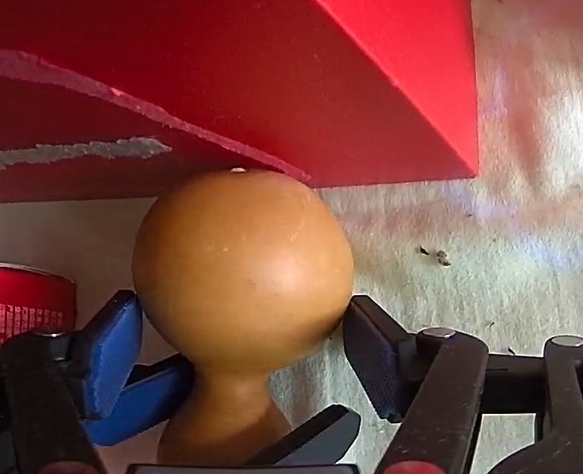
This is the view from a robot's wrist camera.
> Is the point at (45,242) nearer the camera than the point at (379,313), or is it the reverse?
point at (379,313)
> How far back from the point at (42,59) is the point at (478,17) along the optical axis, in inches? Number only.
2.7
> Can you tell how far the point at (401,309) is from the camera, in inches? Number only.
6.5
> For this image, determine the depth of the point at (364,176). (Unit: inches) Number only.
6.5
